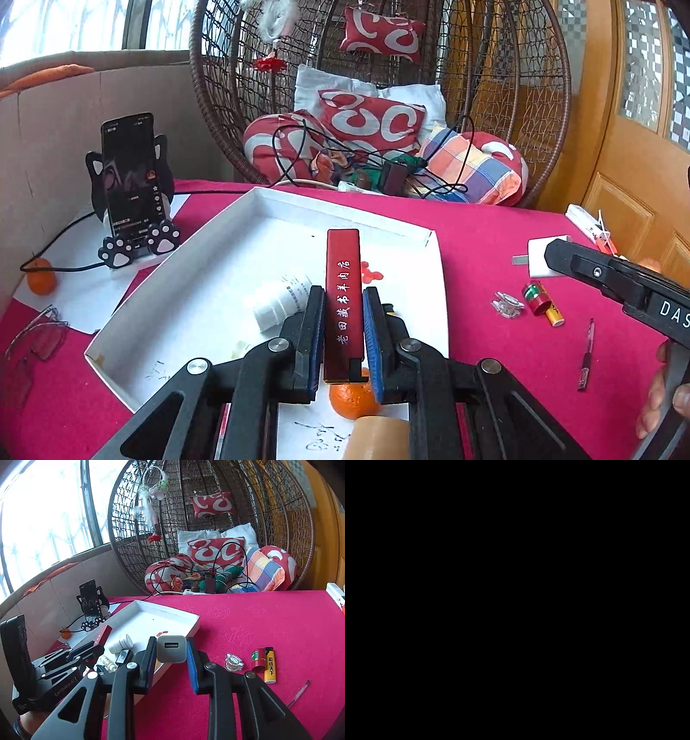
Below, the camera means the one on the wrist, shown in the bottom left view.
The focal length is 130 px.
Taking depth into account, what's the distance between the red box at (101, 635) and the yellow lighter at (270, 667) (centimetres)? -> 29.7 centimetres
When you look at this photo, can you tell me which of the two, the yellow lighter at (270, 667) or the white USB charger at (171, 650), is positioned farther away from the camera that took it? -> The yellow lighter
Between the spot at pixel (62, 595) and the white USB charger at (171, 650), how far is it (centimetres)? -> 60.4 centimetres
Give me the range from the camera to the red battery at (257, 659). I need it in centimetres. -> 18.4 centimetres
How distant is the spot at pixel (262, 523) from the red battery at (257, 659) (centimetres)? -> 87.3 centimetres
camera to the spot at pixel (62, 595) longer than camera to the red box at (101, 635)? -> Yes
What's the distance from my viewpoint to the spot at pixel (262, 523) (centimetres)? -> 59.1 centimetres
